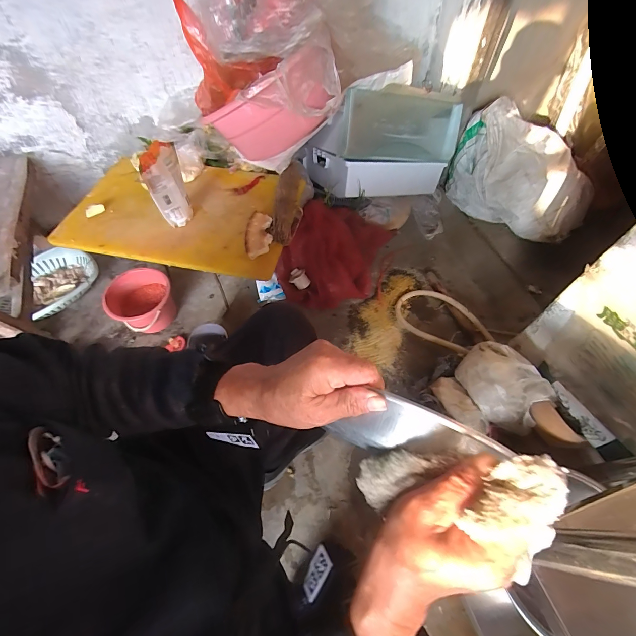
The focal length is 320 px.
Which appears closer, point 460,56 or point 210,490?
point 210,490

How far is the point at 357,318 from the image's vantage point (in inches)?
42.60

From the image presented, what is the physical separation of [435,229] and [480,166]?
0.945 feet

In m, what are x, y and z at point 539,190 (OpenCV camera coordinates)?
(0.770, -0.441, 1.120)

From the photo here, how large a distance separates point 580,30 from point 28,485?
6.174ft

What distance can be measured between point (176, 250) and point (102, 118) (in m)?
0.526

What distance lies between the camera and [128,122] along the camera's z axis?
0.952 meters

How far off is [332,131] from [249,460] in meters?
0.884

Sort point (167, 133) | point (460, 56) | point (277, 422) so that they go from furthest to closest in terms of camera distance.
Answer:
point (460, 56)
point (167, 133)
point (277, 422)

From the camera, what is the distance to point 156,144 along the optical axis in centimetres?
69.3

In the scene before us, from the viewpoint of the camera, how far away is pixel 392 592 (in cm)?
22.5

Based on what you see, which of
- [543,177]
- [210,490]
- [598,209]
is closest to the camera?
[210,490]

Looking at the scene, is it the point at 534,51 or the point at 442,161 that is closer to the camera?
the point at 442,161

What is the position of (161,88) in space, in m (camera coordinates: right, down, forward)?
(-0.448, -0.656, 0.925)

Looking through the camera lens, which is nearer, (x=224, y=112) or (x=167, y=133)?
(x=224, y=112)

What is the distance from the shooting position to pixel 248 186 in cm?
87.4

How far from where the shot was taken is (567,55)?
1.246 m

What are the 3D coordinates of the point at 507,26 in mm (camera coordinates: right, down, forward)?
(641, -985, 1091)

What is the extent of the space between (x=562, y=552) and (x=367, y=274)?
0.818 metres

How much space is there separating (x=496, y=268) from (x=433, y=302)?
286 millimetres

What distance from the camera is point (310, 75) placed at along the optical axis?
0.735 metres

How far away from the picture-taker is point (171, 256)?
74.1cm

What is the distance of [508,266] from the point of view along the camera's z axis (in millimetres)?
1166
